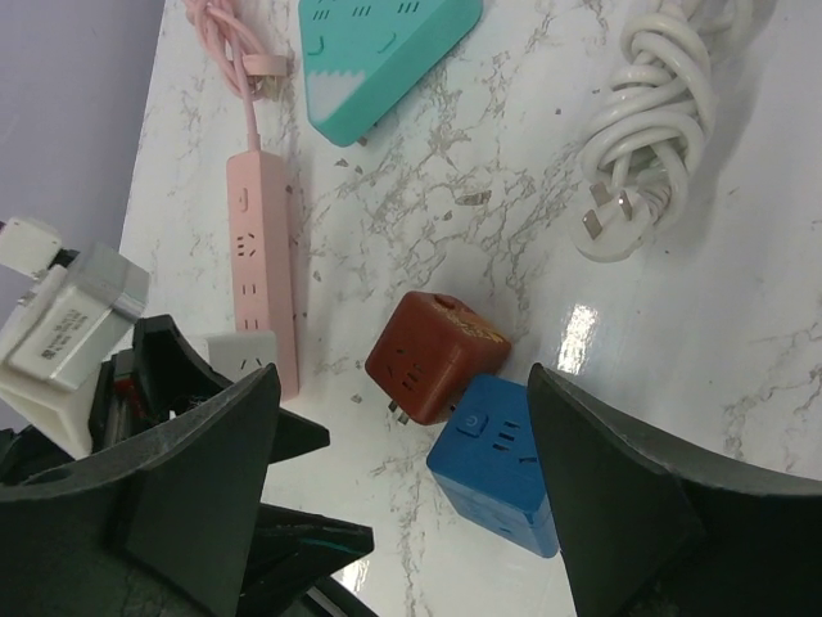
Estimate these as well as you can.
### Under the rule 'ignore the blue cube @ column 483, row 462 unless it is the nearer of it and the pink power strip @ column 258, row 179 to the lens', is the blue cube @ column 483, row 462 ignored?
no

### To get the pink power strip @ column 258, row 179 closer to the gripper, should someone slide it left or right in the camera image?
right

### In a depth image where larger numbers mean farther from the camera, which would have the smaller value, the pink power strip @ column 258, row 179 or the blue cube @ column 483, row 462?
the blue cube

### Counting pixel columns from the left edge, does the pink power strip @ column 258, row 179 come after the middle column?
no

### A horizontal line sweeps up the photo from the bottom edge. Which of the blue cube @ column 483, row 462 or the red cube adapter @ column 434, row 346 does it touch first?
the blue cube

